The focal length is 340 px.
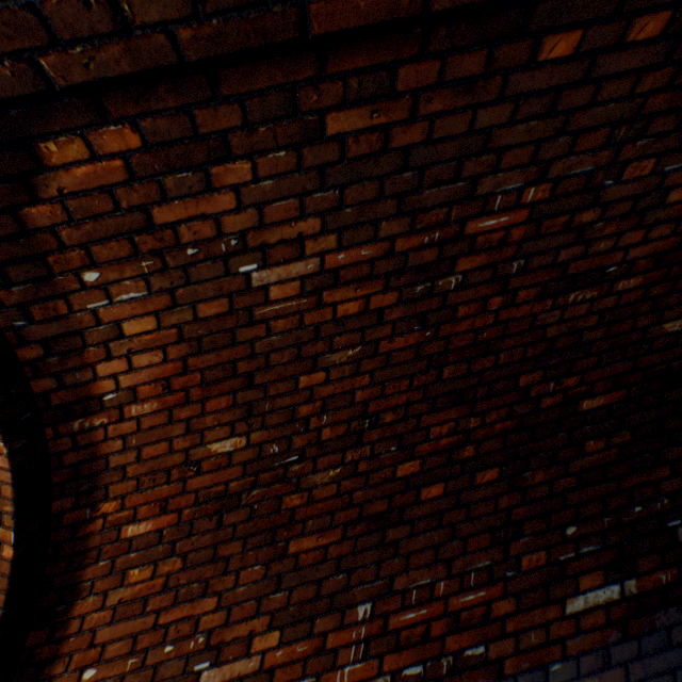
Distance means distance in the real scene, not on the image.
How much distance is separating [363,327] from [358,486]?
958mm

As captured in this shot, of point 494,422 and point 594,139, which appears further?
point 494,422

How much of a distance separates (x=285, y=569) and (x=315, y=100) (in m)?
2.30

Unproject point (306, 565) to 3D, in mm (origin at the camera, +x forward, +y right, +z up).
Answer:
(1969, -200, -1295)

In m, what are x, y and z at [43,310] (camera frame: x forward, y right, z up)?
(1.49, -1.30, 0.13)

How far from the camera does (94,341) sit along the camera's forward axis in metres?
1.61

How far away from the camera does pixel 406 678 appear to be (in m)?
1.80

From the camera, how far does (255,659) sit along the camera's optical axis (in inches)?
72.9

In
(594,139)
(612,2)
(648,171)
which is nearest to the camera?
(612,2)

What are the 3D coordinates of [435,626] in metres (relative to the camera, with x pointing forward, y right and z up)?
(1.88, 0.52, -1.57)

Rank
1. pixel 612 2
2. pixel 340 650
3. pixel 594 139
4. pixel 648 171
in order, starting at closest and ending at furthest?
pixel 612 2 → pixel 594 139 → pixel 648 171 → pixel 340 650

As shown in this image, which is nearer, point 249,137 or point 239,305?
point 249,137

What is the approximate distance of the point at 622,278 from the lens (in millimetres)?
1955

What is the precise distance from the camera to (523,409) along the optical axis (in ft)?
6.82

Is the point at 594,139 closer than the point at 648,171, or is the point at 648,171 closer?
the point at 594,139

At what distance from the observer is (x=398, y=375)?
6.43 feet

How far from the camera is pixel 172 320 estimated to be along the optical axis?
1.63 metres

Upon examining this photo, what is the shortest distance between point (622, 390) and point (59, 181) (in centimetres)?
301

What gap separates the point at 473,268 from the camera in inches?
69.8

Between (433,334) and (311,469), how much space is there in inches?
41.5

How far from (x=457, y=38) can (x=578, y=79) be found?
22.2 inches

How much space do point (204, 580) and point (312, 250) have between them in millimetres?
1935

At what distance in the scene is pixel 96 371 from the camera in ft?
5.55
